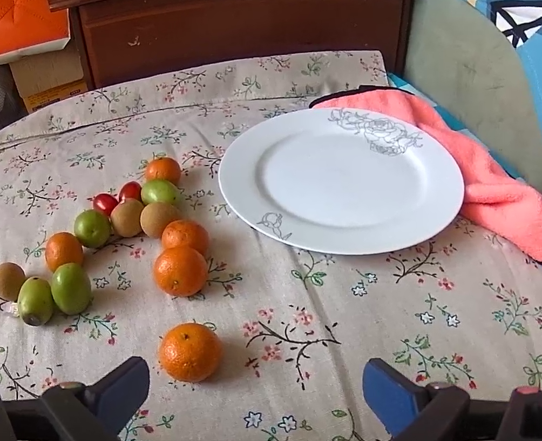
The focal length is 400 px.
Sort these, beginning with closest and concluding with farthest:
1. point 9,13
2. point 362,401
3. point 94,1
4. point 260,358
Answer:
point 362,401 → point 260,358 → point 94,1 → point 9,13

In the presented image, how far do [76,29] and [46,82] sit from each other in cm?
18.0

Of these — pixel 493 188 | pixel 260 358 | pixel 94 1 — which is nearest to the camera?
pixel 260 358

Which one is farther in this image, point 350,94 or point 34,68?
point 34,68

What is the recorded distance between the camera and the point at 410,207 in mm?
304

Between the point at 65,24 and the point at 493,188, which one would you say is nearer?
the point at 493,188

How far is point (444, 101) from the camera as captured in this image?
0.50m

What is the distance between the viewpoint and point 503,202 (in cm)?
29.7

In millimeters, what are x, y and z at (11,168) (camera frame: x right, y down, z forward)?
(-294, -68, 388)

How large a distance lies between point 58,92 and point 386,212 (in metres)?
0.57

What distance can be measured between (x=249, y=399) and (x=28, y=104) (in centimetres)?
63.0

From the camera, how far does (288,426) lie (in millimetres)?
190

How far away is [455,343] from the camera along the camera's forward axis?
226 mm

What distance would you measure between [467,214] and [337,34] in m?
0.33

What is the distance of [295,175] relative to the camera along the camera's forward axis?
343 millimetres

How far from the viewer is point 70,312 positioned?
0.772 ft

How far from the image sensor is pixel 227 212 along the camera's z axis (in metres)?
0.32

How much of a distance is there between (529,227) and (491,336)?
0.10 meters

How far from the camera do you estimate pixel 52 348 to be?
223mm

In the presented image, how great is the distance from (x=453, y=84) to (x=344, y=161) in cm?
25.2

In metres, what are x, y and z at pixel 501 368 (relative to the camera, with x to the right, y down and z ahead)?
(0.147, 0.089, 0.211)

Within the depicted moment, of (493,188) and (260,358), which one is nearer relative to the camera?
(260,358)

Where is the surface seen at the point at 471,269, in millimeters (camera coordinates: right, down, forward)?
(149, 33, 272)
